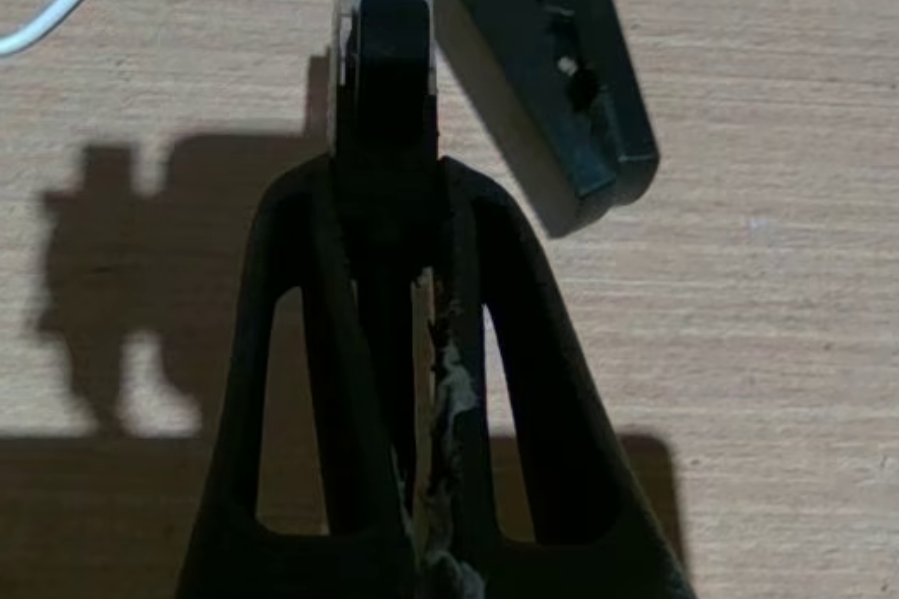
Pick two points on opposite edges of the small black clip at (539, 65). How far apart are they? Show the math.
Actual size: about 2.7 cm
Opposite edges: (465, 89), (623, 40)
Apparent size = sqrt((623 - 465)^2 + (89 - 40)^2) = 165 px
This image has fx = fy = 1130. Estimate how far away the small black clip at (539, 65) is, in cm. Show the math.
Distance from the camera = focal length * actual size / apparent size = 1130 * 2.7 / 165 = 18.5 cm
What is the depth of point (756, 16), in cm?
21.0
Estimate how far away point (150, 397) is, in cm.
17.7
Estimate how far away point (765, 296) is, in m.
0.19
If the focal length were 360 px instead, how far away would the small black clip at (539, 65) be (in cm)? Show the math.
Distance from the camera = focal length * actual size / apparent size = 360 * 2.7 / 165 = 5.9 cm
